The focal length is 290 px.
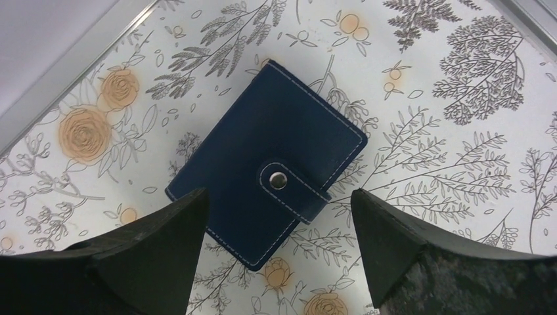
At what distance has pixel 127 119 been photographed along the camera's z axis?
19.3cm

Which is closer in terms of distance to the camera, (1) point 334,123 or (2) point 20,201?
(1) point 334,123

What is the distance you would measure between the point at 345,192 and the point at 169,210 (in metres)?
0.109

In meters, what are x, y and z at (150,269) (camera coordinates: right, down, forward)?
(-0.039, 0.033, 0.085)

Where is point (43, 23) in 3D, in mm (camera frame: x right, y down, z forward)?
(-152, -88, 180)

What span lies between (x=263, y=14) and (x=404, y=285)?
0.572 feet

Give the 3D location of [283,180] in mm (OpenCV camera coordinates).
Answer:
(1, 11, 159)

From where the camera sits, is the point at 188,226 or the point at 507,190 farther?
the point at 507,190

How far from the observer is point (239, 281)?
0.606 feet

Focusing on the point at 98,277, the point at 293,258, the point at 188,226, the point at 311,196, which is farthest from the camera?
the point at 293,258

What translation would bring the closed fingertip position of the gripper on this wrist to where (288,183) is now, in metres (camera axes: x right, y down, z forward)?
(0.005, -0.006, 0.010)

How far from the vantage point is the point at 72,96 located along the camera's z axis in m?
0.197

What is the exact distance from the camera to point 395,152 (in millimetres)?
177

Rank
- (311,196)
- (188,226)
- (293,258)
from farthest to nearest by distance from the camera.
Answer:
(293,258)
(311,196)
(188,226)

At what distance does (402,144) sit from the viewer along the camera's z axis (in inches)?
6.95

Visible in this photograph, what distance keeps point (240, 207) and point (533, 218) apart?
175 millimetres

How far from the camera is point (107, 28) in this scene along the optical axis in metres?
0.195

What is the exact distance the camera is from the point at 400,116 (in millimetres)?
177

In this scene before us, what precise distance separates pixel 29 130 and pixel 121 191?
8.2cm

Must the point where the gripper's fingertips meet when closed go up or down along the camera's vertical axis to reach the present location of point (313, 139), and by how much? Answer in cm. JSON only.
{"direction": "up", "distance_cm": 3.0}

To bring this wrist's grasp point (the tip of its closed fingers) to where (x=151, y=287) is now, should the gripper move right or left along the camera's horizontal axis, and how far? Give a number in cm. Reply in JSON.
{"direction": "left", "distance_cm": 3.9}

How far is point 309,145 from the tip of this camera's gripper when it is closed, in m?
0.034

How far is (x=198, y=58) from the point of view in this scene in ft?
0.621

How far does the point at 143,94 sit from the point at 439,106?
0.634ft

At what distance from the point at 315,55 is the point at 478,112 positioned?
10.7cm

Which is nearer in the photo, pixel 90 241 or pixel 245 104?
pixel 90 241

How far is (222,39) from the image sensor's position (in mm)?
188
